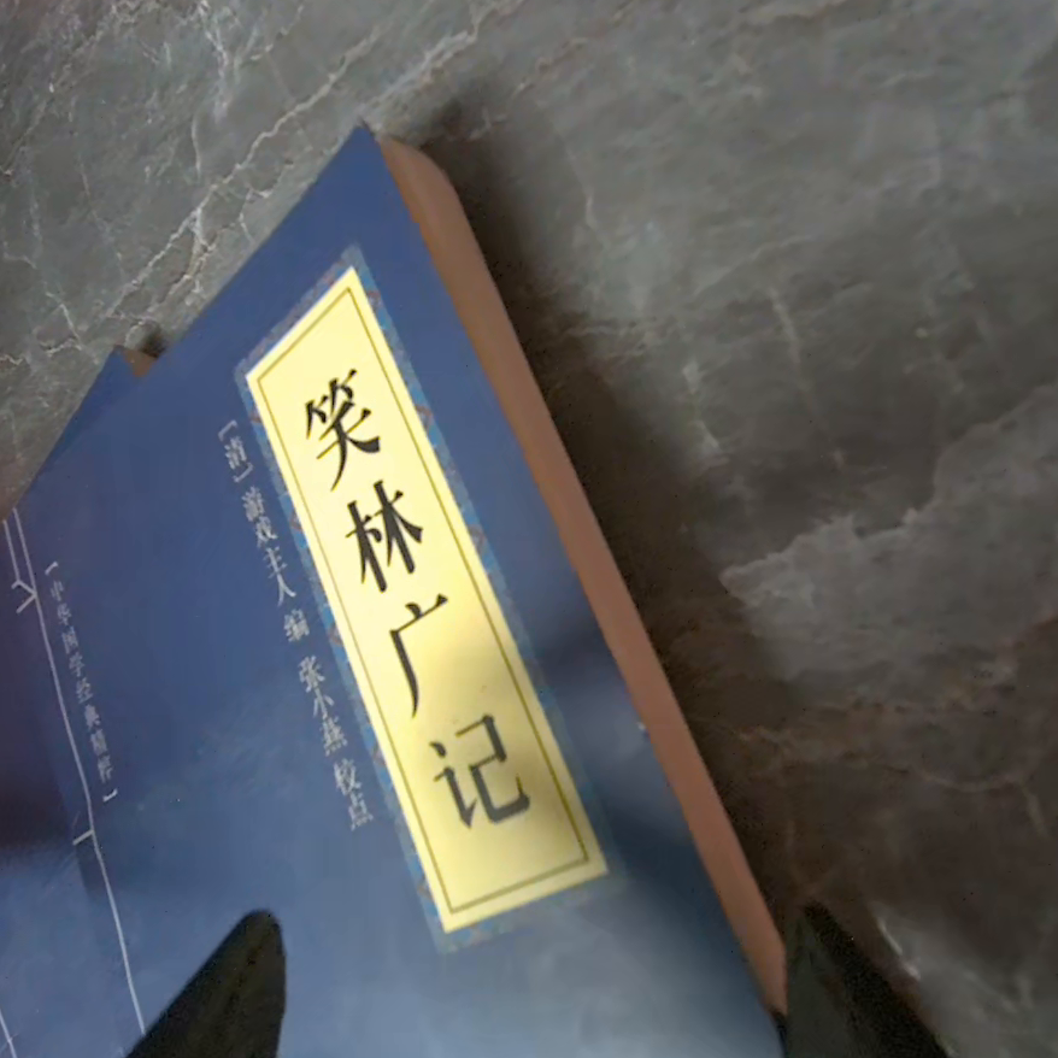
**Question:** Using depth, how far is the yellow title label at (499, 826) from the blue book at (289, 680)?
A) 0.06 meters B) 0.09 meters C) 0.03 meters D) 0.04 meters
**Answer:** D)

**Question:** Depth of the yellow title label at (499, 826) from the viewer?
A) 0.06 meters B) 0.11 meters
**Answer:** B)

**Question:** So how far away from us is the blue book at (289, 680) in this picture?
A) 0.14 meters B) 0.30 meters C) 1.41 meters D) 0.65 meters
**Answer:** A)

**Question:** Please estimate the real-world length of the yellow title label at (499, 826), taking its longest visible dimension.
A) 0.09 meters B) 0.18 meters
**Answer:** A)

